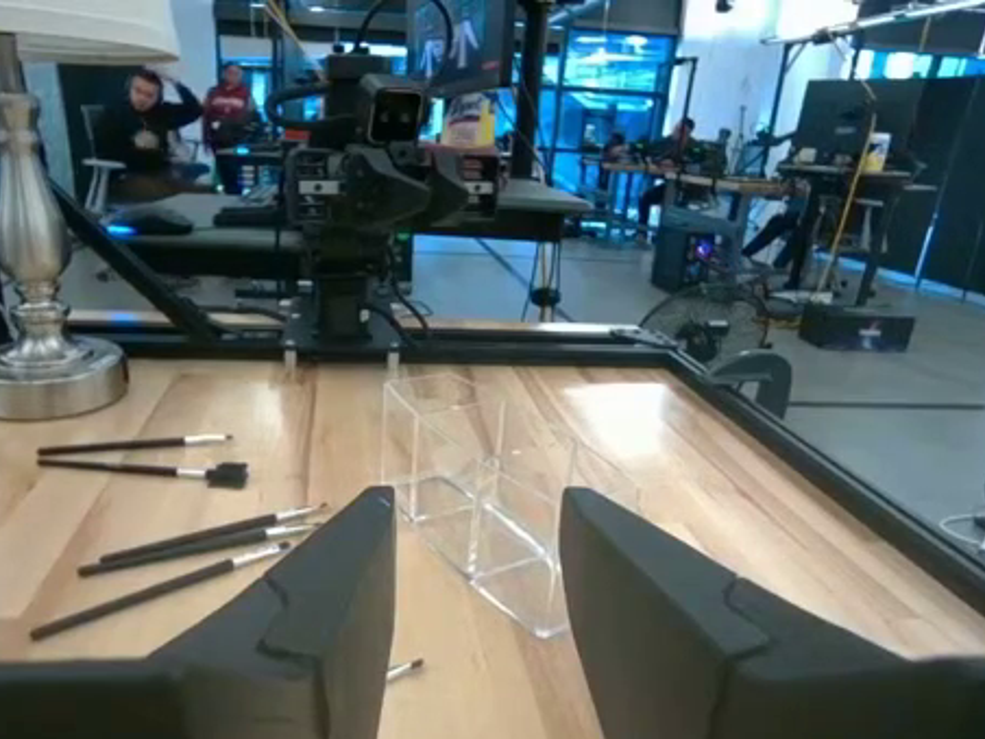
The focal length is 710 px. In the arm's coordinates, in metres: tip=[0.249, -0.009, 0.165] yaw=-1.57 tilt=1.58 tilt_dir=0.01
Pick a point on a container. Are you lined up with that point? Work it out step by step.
Container: pixel (467, 491)
Going straight down, the gripper lands: below the picture
Gap right in the picture ≈ 0.033 m
Gap up in the picture ≈ 0.354 m
Picture right, in the arm's axes = (cos(yaw), sin(yaw)) = (cos(-1.57), sin(-1.57)) = (0.001, -1.000)
Picture up, in the arm's axes = (-sin(yaw), cos(yaw)) = (1.000, 0.001)
Move = gap right * picture right + gap up * picture up = 0.033 * (0.001, -1.000) + 0.354 * (1.000, 0.001) = (0.354, -0.033) m
New position = tip + move = (0.249, -0.009) + (0.354, -0.033) = (0.603, -0.042) m
Distance to move = sqrt(0.354^2 + (-0.033)^2) = 0.356 m
Lined up (within 0.02 m)? 0.356 >= 0.02, so no
